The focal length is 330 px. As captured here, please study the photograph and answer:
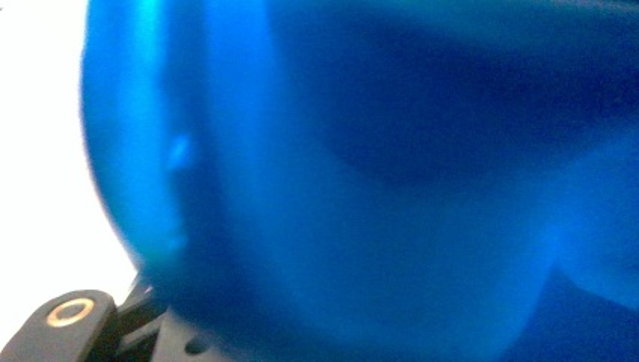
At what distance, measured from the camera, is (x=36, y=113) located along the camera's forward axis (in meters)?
0.254

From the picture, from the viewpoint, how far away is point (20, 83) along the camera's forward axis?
268 millimetres

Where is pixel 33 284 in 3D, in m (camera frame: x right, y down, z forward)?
(-0.174, 0.063, 0.198)

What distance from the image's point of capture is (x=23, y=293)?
196mm

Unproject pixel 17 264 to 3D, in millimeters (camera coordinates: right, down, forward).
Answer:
(-190, 52, 204)

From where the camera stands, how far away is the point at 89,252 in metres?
0.204

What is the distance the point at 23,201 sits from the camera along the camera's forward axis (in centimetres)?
22.2

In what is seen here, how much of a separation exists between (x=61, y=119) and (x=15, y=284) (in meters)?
0.122

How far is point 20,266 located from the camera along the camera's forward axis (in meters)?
0.203

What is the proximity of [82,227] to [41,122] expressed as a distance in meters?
0.103

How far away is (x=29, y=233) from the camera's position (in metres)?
0.212

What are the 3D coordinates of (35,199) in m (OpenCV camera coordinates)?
(-0.195, 0.013, 0.222)

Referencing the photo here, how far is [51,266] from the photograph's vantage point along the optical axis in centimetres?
20.2

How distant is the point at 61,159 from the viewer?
9.24 inches
